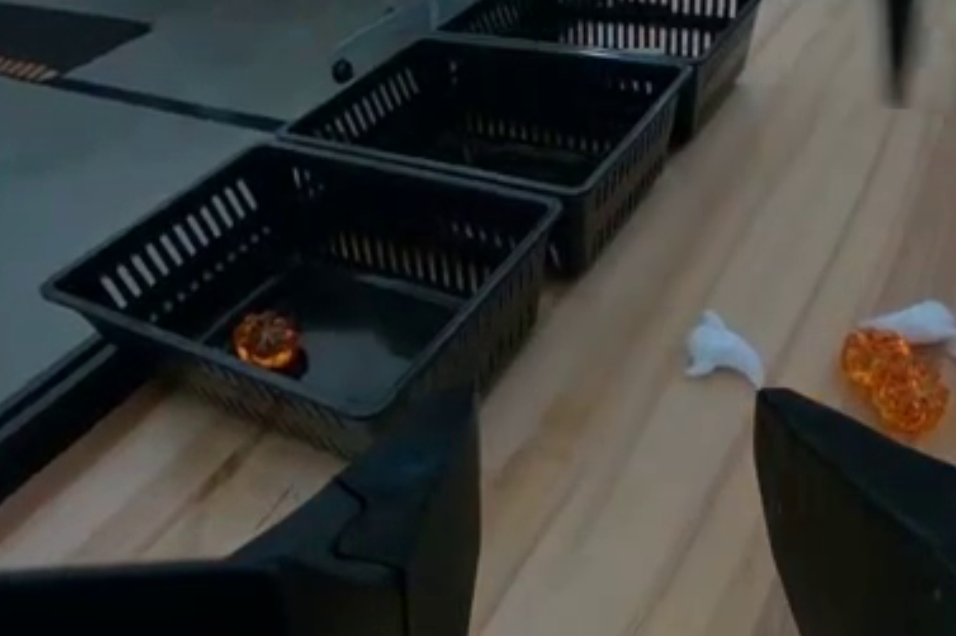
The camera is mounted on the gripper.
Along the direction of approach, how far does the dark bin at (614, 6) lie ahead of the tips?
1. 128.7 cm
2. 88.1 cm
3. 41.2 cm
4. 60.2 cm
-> 3
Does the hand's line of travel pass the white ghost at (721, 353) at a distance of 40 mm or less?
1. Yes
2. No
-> 2
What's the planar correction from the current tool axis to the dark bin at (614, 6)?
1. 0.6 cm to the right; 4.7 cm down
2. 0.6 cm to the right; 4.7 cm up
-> 2
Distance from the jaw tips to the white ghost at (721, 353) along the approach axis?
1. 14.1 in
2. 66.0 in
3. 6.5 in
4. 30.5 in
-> 3
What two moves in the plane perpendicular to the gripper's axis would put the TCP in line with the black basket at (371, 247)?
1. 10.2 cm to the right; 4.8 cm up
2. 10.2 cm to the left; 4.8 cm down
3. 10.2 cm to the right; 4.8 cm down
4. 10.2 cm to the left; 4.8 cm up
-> 2
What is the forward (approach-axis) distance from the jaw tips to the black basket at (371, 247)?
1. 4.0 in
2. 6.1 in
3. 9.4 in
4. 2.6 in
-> 3
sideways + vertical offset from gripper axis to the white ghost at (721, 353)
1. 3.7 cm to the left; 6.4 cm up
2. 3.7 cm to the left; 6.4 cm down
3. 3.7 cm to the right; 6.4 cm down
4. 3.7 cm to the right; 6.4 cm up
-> 3
